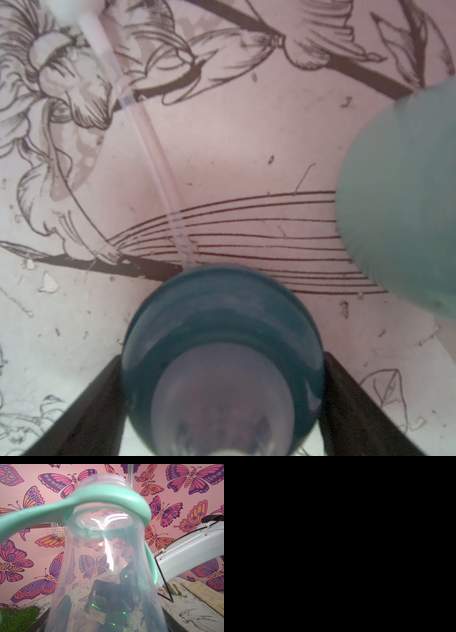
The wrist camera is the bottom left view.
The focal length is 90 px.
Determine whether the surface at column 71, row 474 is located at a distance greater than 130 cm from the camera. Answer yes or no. No.
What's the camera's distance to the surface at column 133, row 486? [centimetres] 84.1 cm.
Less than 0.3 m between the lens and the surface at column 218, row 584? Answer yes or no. No.
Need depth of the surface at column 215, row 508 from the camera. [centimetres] 52.3 cm.
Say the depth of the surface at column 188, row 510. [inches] 23.8 in.
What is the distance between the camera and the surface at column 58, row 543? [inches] 21.7 in.
